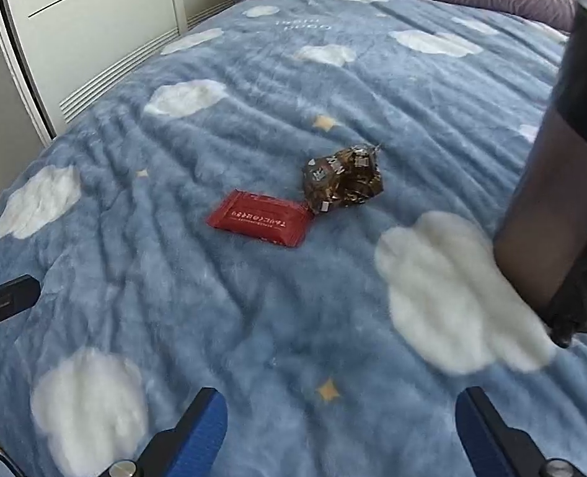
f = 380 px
Prompt: Where along the depth axis is the crumpled brown snack wrapper located at column 342, row 178, counting from the camera? No need to be exact.
Response: 33cm

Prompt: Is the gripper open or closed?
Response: It is open.

Prompt: What's the range from the camera to the red snack packet located at column 260, row 218? No need to be exact.
Response: 33cm

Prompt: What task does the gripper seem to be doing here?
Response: It seems to be getting ready to pick up small wrapped items from a soft surface.

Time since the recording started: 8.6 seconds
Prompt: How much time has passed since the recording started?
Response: 8.6 seconds have passed since the recording started.

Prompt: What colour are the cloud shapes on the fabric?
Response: The cloud shapes are white.

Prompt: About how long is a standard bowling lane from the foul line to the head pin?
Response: It is about 18.3 metres, or 60 feet, long.

